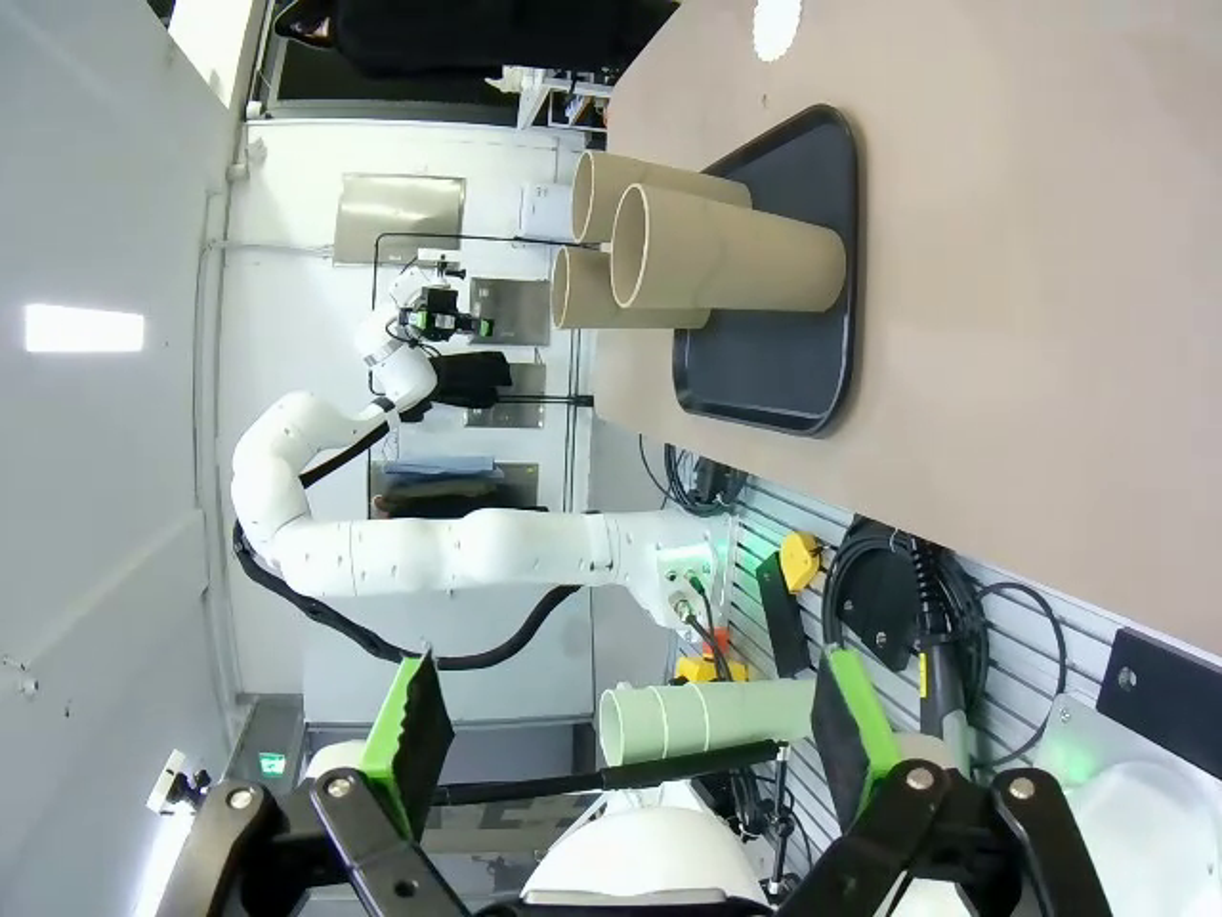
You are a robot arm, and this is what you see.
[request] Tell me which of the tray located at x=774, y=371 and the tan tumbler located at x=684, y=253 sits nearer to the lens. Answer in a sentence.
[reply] That would be the tan tumbler.
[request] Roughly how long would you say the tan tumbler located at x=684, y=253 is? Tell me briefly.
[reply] Probably 0.170 metres.
